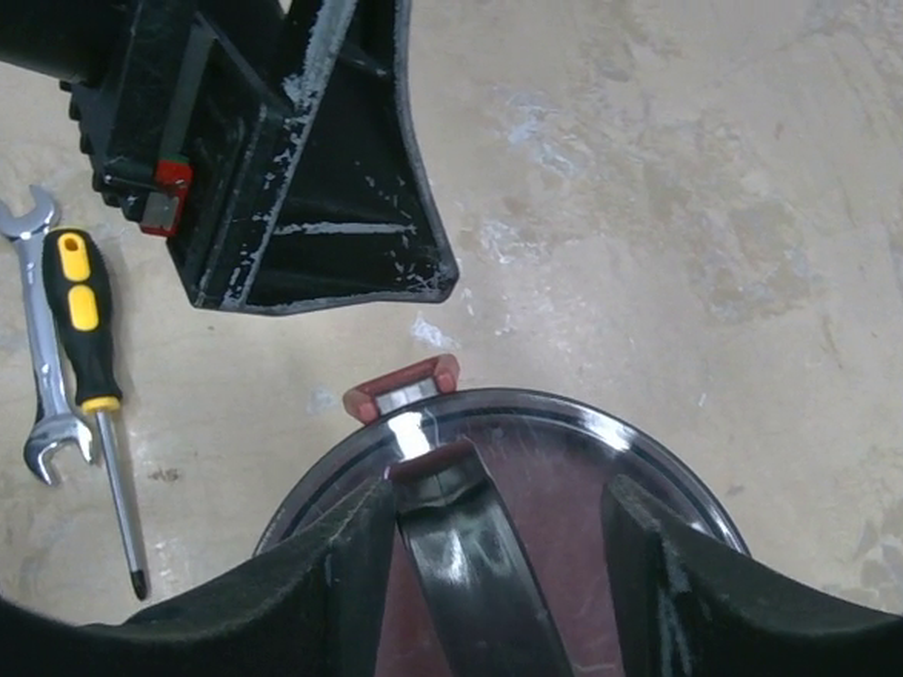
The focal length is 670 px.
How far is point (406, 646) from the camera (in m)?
0.172
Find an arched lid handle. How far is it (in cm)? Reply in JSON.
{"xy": [466, 540], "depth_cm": 13.9}
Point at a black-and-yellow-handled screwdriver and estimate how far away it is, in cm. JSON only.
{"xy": [89, 356], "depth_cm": 34.3}
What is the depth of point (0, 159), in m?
0.389
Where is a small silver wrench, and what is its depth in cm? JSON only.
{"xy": [37, 339], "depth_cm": 35.6}
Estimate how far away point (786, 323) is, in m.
0.398
